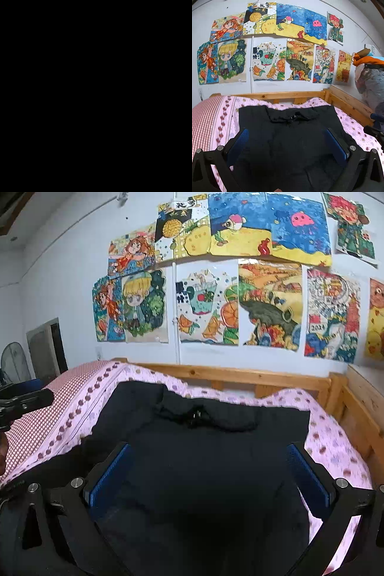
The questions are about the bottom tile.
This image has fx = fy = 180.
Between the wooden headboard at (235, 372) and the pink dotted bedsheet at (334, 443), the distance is 0.48 m.
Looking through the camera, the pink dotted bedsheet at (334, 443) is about 0.30 m away.
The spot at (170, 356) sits 0.88 m from the camera.
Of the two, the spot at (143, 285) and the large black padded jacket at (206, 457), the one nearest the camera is the large black padded jacket at (206, 457).
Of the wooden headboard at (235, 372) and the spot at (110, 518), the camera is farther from the wooden headboard at (235, 372).
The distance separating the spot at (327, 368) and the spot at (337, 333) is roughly 0.16 m.
